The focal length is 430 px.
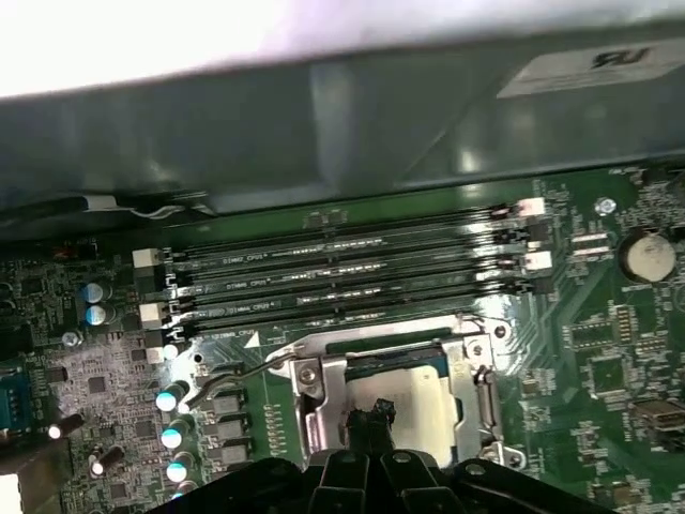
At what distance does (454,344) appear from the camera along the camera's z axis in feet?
0.57

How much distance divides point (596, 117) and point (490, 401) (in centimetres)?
11.9

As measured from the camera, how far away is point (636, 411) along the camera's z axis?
18.1 cm

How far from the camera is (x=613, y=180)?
18.0 cm

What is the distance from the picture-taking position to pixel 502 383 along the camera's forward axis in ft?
0.59

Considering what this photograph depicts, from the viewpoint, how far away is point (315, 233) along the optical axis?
0.17 metres

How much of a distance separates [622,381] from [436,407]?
0.278 feet

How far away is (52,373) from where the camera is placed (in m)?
0.17

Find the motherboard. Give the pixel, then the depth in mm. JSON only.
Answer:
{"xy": [599, 353], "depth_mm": 182}

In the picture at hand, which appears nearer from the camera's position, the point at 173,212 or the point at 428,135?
the point at 428,135

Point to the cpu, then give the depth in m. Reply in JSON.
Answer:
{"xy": [426, 398], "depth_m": 0.171}

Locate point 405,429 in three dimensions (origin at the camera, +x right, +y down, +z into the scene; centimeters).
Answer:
(2.6, 6.8, 17.2)

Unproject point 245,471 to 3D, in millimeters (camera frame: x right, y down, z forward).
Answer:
(-23, 50, 100)

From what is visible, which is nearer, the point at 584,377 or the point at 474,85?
the point at 474,85

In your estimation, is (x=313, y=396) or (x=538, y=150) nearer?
(x=538, y=150)

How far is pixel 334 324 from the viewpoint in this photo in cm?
17.7

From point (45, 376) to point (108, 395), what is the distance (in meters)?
0.03

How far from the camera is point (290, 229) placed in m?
0.17

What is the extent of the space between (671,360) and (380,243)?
0.14m
